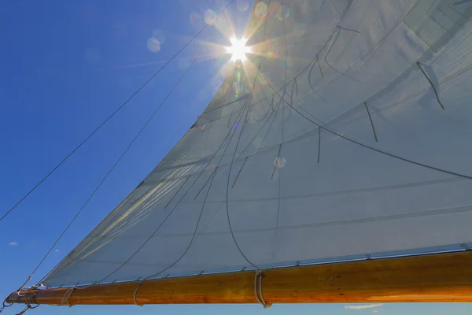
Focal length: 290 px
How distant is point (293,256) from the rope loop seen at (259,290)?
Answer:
roughly 1.0 feet
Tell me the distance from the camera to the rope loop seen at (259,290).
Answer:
roughly 6.0 feet
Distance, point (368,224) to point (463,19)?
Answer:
roughly 6.4 feet
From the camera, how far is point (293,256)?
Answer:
roughly 6.2 feet
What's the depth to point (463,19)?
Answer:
roughly 7.7 feet
